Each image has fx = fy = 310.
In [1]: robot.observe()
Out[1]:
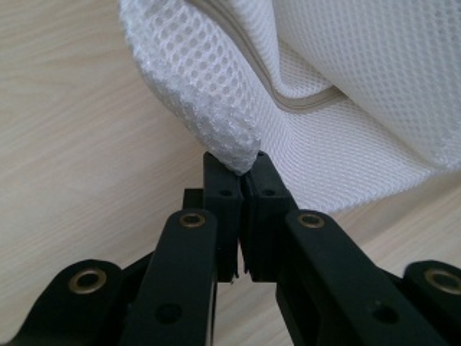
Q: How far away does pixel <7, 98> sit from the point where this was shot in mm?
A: 175 mm
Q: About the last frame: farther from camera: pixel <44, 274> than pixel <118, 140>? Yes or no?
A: no
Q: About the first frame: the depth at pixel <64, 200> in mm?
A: 161 mm
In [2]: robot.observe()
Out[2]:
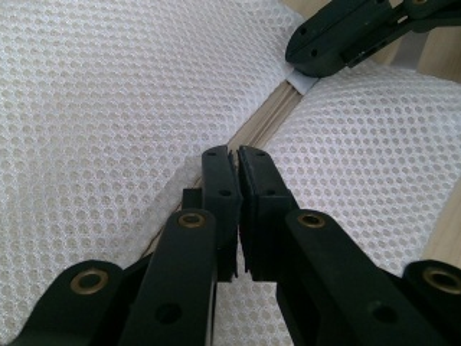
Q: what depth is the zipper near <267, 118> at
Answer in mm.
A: 136 mm
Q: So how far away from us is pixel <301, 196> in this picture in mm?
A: 122 mm
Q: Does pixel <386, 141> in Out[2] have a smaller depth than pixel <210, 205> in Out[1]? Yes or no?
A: no
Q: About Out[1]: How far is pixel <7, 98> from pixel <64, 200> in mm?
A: 74 mm
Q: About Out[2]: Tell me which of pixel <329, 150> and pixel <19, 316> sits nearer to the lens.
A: pixel <19, 316>
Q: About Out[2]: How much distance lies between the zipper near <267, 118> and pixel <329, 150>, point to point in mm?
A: 30 mm
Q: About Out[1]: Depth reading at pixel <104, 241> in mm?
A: 157 mm
